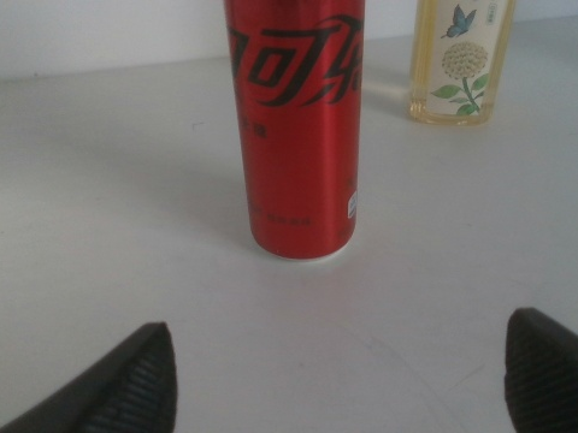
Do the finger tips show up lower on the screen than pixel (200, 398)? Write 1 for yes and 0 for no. 0
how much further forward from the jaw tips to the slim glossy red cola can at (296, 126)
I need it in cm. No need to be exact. 13 centimetres
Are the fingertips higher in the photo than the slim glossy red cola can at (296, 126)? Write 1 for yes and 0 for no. 0
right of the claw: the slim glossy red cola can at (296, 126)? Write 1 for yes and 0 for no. 0
